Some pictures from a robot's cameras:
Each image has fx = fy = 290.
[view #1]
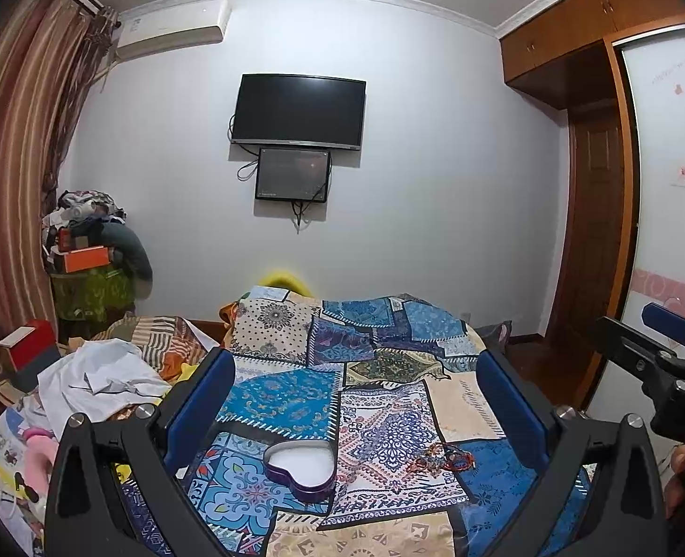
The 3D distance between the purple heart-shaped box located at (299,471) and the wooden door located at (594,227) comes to 7.3 feet.
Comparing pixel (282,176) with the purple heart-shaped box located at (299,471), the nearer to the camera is the purple heart-shaped box located at (299,471).
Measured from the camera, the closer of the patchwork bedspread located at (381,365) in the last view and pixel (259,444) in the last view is pixel (259,444) in the last view.
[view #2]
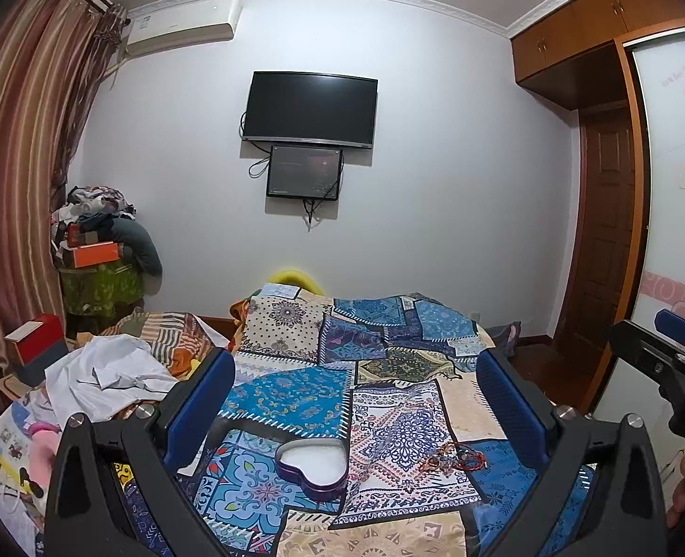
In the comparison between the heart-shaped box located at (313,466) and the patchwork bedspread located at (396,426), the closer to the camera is the heart-shaped box.
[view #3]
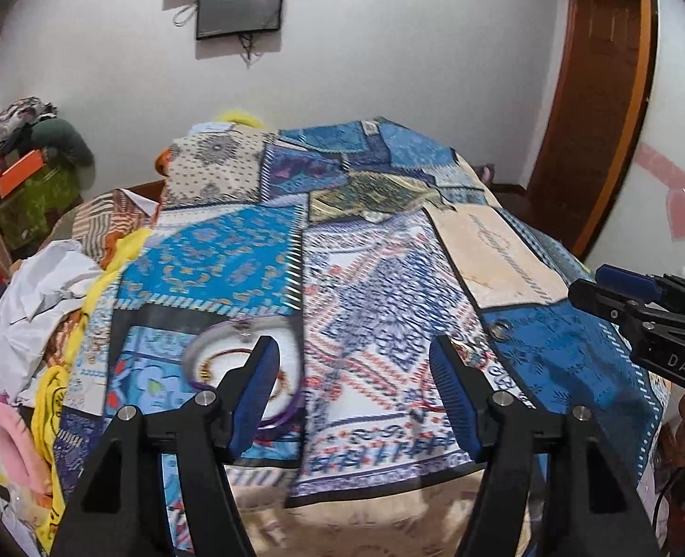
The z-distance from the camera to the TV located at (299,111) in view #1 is 4.6 feet.
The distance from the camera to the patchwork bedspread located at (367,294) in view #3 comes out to 0.9 feet.
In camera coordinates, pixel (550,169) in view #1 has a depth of 5.6 feet.
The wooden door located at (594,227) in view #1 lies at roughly 4.7 feet from the camera.
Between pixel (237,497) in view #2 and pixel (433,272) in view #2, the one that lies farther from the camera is pixel (433,272) in view #2.
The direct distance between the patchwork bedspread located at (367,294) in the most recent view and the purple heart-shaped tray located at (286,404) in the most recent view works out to 0.4 feet.
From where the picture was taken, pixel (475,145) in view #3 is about 5.4 feet away.
